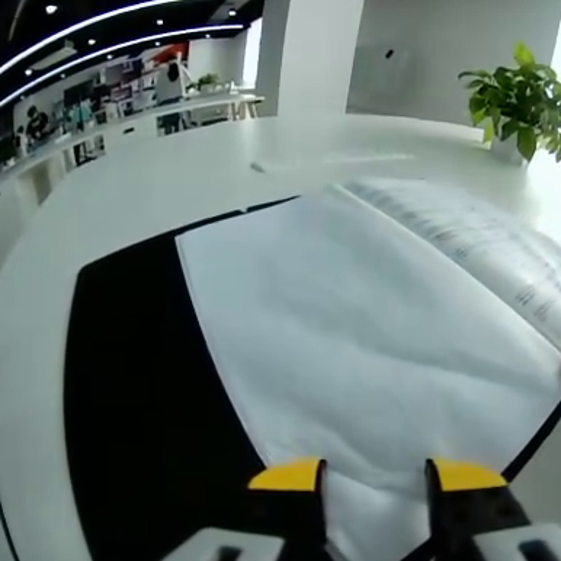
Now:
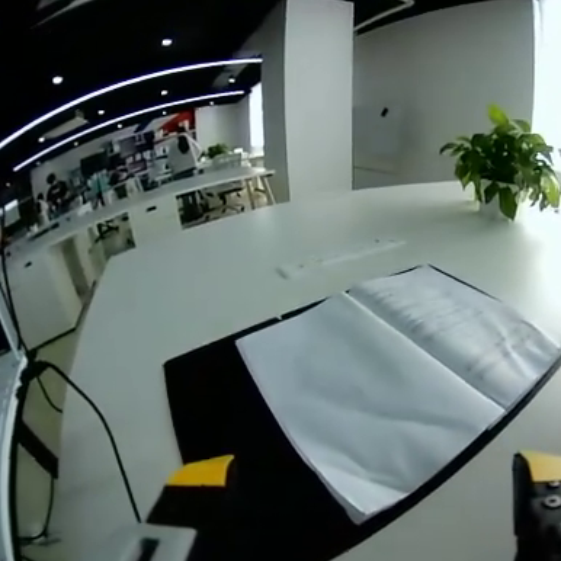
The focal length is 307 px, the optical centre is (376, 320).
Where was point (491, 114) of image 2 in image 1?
[517, 53]
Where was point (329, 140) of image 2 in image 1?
[326, 73]
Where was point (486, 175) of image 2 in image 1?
[506, 111]
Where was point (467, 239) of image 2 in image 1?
[483, 167]
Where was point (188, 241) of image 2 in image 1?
[158, 146]
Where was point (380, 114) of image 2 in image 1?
[384, 55]
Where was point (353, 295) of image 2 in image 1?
[351, 190]
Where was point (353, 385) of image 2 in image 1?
[350, 303]
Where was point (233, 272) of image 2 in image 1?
[197, 168]
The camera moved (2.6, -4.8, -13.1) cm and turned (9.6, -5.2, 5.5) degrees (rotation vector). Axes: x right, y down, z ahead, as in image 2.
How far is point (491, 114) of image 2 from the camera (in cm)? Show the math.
Same point in image 1: (517, 53)
Lens distortion: too large to triangulate
Depth by eye: about 78.4 cm
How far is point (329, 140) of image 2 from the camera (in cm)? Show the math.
Same point in image 1: (326, 73)
Lens distortion: too large to triangulate
Depth by eye: about 263.5 cm
